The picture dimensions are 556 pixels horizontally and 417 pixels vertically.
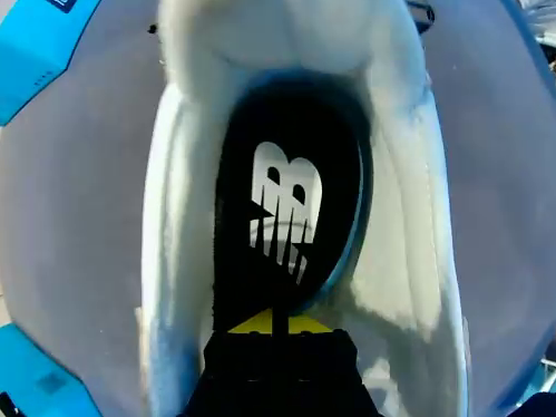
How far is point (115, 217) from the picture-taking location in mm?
151

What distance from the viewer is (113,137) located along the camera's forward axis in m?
0.151

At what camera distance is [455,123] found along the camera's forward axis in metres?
0.124

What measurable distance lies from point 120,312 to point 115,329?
0.025m

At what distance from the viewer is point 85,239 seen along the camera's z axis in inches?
6.11

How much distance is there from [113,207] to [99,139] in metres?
0.063

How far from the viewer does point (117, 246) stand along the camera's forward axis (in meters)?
0.151

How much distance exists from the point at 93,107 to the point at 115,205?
0.343ft

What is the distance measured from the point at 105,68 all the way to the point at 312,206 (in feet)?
0.774

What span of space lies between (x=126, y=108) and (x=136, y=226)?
0.096m

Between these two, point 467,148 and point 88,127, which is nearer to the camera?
point 467,148

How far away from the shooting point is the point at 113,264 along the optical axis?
15.2 cm

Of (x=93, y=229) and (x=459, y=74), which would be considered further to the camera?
(x=93, y=229)

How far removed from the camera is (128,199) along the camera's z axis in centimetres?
14.9

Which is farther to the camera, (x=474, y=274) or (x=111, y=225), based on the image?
(x=111, y=225)

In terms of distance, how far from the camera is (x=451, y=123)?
0.124m

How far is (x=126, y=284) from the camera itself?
0.493 feet

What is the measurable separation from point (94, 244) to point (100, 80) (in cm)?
15.5

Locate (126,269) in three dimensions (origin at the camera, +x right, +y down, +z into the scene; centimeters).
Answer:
(-11.7, 4.6, 15.0)

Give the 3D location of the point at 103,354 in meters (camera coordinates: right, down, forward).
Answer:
(-0.182, 0.147, 0.157)

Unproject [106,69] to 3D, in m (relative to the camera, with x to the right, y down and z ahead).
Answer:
(-0.167, -0.137, 0.154)
